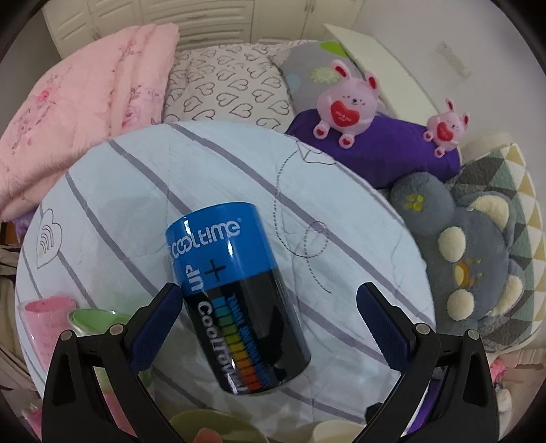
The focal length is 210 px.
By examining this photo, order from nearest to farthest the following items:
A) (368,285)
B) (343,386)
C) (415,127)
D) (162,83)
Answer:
1. (368,285)
2. (343,386)
3. (415,127)
4. (162,83)

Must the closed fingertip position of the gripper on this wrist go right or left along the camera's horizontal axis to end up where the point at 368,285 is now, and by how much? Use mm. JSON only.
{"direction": "right", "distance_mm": 54}

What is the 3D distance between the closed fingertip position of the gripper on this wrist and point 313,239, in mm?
58

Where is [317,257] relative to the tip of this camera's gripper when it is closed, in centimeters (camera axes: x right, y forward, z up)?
(4.0, 3.5, 0.8)

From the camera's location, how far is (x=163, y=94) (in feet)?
1.853

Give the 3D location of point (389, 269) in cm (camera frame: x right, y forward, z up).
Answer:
(11.4, 17.0, -4.2)

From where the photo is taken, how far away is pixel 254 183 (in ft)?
0.580

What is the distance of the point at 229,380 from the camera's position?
0.295ft

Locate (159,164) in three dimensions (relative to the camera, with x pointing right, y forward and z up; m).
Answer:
(-0.101, 0.172, 0.055)

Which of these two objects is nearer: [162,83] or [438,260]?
[438,260]

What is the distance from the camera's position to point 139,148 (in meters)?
0.174

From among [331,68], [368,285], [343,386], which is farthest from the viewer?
[331,68]

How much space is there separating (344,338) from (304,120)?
1.324 ft

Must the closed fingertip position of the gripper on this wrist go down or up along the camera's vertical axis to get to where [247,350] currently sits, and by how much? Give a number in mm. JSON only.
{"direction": "down", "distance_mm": 29}

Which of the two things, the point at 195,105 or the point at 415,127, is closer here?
the point at 415,127

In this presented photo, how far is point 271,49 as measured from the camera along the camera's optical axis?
86.7 cm

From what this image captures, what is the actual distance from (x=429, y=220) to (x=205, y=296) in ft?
1.953

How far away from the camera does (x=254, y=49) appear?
0.860 m

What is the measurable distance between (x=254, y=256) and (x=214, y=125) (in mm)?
151

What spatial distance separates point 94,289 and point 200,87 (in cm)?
89.6

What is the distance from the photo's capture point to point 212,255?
0.103 metres

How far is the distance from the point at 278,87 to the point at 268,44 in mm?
471

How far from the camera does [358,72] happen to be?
0.677m

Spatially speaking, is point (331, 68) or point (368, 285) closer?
point (368, 285)

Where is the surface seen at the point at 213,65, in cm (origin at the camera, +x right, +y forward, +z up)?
(-26.8, 79.5, 78.2)

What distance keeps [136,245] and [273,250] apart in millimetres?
115

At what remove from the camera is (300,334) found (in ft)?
0.365
